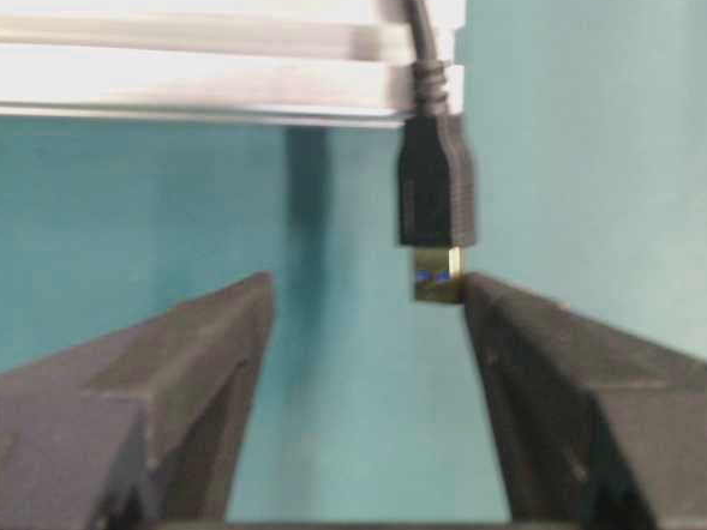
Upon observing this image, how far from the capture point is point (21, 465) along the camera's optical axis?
0.069 meters

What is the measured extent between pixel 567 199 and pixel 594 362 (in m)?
0.111

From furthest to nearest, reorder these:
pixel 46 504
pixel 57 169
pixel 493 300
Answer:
1. pixel 57 169
2. pixel 493 300
3. pixel 46 504

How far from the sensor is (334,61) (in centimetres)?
16.0

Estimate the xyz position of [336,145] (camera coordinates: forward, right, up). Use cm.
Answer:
(18.6, -0.4, 2.9)

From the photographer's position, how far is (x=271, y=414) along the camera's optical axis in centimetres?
19.0

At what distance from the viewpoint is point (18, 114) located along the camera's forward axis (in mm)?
171

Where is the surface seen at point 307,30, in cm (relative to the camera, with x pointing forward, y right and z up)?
(15.8, -0.9, 4.9)

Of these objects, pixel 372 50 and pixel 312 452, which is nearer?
pixel 372 50

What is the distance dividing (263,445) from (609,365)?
118 millimetres

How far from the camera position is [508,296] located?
5.02 inches

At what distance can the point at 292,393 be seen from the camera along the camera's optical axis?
0.190 meters

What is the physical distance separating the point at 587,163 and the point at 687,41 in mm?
41

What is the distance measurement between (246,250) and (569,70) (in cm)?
9.2

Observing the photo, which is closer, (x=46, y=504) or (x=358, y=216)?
(x=46, y=504)

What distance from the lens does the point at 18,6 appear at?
15.0 cm

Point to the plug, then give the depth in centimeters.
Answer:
(435, 196), 15.7 centimeters

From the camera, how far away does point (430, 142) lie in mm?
158
